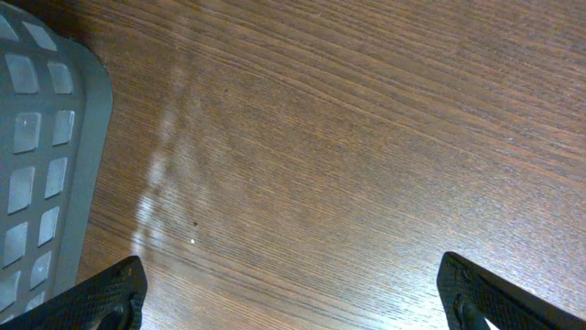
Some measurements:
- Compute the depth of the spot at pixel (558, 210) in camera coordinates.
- 188 mm.
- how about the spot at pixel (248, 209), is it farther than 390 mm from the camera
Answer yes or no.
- No.
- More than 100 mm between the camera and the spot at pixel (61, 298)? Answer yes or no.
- No.
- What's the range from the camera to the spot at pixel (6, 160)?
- 149 mm.
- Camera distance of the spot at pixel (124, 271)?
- 85 mm.
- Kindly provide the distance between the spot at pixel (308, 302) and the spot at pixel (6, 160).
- 209 mm.
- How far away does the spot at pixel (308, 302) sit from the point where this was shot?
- 234 mm.
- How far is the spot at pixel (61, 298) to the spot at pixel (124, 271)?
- 18 mm.
